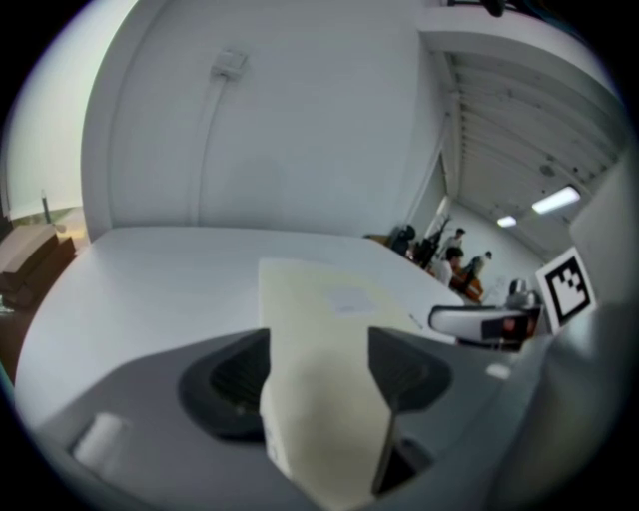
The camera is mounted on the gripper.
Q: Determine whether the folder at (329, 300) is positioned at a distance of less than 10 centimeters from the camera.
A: No.
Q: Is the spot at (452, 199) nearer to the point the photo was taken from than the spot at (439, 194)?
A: No.
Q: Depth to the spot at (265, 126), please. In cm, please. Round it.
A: 36
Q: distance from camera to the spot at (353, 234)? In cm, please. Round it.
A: 101
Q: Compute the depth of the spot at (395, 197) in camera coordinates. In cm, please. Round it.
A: 115
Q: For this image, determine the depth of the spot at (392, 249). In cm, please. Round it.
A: 154
